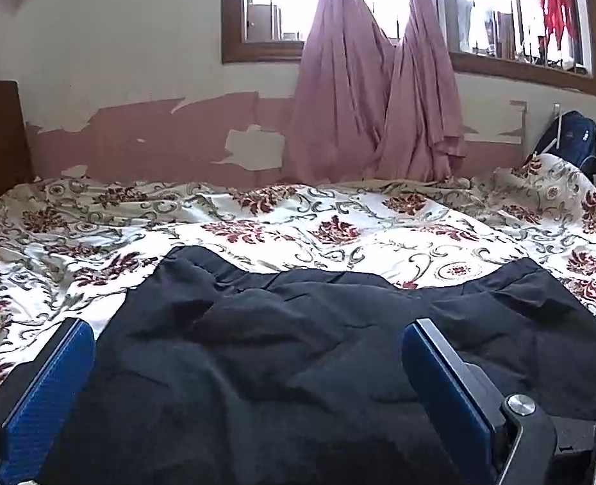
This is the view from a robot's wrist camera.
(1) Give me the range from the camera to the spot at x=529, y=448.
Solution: 60 mm.
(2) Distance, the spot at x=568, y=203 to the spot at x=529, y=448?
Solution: 1364 mm.
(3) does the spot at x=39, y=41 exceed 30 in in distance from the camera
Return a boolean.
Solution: True
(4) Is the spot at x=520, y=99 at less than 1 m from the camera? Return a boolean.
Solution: False
